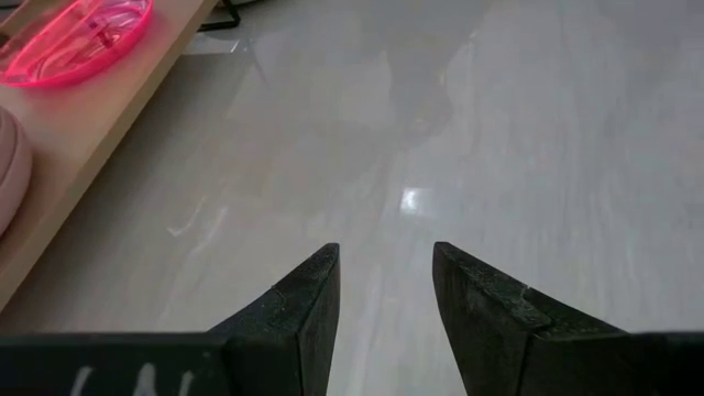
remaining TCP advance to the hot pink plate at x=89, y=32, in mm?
~279 millimetres

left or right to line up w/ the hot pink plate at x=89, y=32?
left

